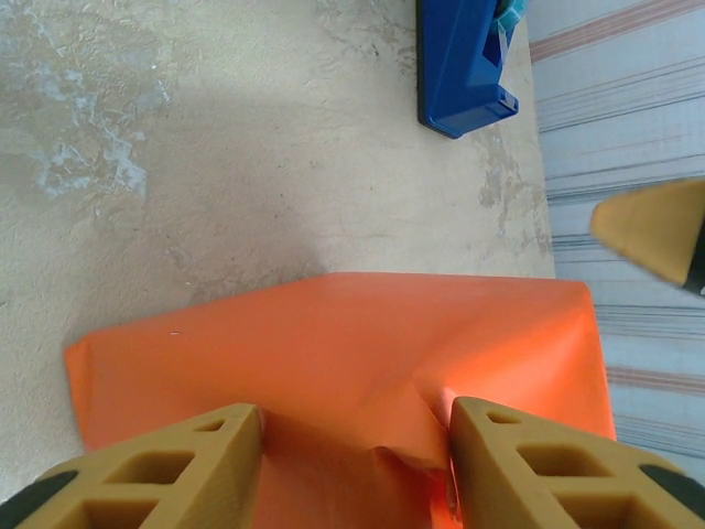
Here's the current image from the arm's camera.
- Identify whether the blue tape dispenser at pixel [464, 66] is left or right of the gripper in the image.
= right
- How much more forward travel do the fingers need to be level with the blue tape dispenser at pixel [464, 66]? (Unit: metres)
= 0.305
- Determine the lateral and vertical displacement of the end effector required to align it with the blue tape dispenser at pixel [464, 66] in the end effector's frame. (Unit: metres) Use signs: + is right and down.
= [0.089, -0.062]
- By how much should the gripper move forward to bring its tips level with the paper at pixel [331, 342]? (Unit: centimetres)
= 3.0
